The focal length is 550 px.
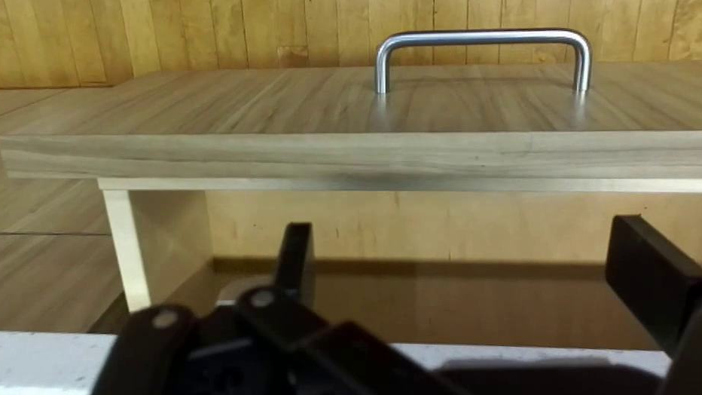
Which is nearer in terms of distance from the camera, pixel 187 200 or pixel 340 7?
pixel 187 200

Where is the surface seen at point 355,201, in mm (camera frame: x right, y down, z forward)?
(3, 3, 355)

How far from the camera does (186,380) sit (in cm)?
10.3

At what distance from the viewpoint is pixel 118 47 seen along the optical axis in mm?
1051

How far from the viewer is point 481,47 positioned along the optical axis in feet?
3.188

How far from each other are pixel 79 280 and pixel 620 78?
0.359 meters

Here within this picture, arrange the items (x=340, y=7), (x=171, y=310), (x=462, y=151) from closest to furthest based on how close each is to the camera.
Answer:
1. (x=171, y=310)
2. (x=462, y=151)
3. (x=340, y=7)

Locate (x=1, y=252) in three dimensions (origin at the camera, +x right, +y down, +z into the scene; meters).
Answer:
(-0.261, 0.041, 0.417)

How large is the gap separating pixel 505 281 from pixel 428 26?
27.80 inches

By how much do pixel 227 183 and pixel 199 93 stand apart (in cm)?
8.7

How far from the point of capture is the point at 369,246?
0.366 meters

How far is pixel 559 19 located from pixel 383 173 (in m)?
0.848

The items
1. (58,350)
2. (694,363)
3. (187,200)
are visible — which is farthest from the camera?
(187,200)

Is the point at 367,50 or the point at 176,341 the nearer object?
the point at 176,341

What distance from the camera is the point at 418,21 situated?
0.968 meters

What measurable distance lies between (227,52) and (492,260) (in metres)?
0.809

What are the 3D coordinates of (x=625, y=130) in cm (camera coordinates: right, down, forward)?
(10.6, -2.6, 21.0)

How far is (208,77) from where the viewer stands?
34.8cm

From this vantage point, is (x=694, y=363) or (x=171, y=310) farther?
(x=171, y=310)

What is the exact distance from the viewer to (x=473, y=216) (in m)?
0.349

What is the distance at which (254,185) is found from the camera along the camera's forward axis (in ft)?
0.799

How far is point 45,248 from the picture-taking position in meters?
0.421

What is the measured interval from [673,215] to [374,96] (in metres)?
0.202
